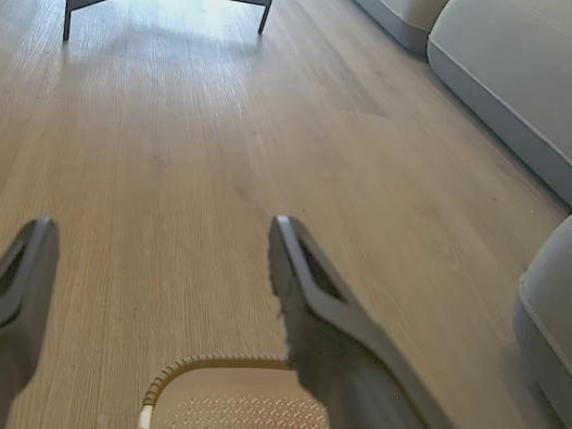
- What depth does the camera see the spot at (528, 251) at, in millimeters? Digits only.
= 1157
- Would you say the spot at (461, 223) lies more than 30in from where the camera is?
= Yes.
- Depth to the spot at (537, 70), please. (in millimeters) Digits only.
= 1385
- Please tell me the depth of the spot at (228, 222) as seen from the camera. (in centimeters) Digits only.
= 93.1
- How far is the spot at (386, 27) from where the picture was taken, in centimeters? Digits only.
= 209.0
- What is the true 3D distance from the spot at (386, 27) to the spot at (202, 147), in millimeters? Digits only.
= 1277
